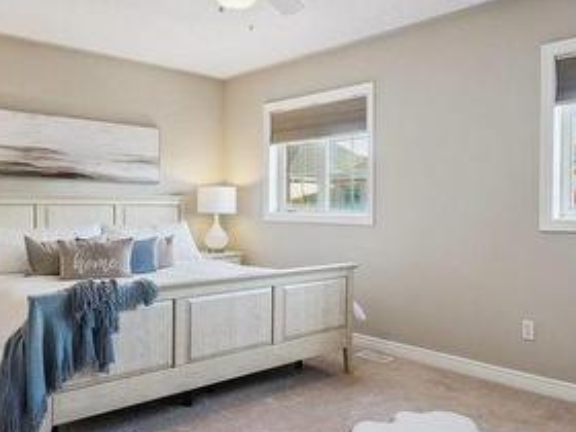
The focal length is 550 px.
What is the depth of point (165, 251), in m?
4.164
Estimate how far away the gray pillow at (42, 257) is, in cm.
367.4
